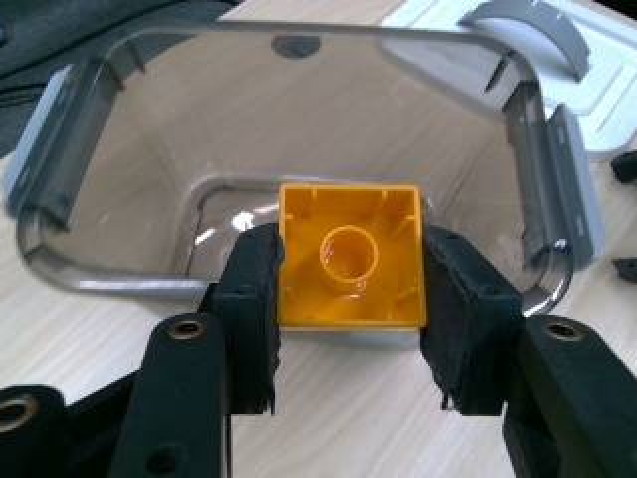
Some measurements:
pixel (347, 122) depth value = 0.30 m
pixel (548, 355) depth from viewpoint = 0.06 m
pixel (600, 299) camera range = 0.30 m
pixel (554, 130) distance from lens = 0.23 m
